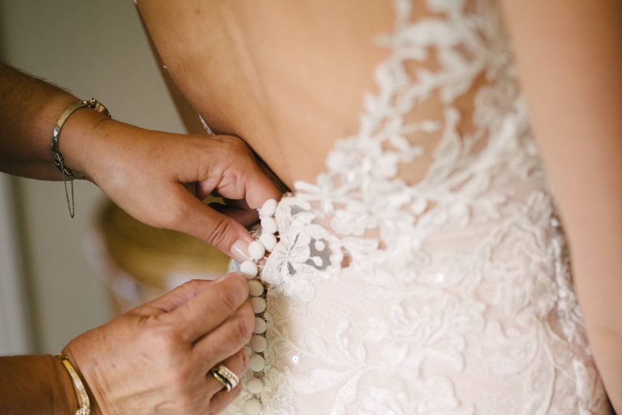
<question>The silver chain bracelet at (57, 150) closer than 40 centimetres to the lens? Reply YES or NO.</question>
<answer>NO</answer>
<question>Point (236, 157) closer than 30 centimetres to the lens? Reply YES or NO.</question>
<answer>NO</answer>
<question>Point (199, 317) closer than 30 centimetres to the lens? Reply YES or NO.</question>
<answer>NO</answer>
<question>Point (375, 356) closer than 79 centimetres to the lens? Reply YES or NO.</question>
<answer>YES</answer>
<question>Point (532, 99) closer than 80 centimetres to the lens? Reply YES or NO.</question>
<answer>YES</answer>
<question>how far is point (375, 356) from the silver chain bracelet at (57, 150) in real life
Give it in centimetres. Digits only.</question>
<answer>28.8</answer>
